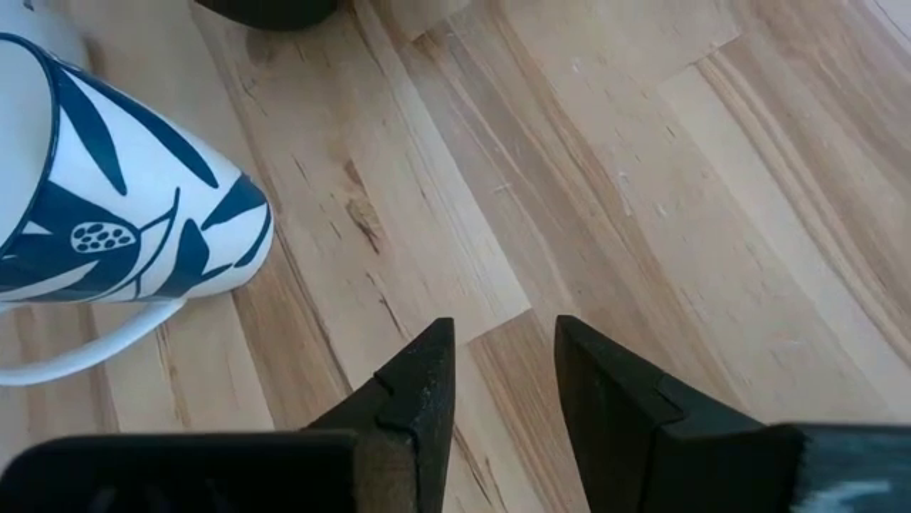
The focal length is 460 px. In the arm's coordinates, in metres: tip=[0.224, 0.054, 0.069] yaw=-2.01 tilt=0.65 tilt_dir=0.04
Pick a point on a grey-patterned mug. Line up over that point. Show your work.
Grey-patterned mug: pixel (137, 215)
Spot straight below the gripper: (556, 343)
Offset right in the picture ≈ -0.126 m
Offset up in the picture ≈ 0.041 m
Picture right, in the arm's axes = (cos(yaw), sin(yaw)) = (cos(-2.01), sin(-2.01)) = (-0.425, -0.905)
Picture up, in the arm's axes = (-sin(yaw), cos(yaw)) = (0.905, -0.425)
Move = offset right × picture right + offset up × picture up = -0.126 × (-0.425, -0.905) + 0.041 × (0.905, -0.425) = (0.091, 0.097) m
Goal = tip + move = (0.224, 0.054) + (0.091, 0.097) = (0.315, 0.151) m
Distance to move = √(0.091² + 0.097²) = 0.133 m
Lined up before moving (within 0.02 m)? 0.133 ≥ 0.02, so no
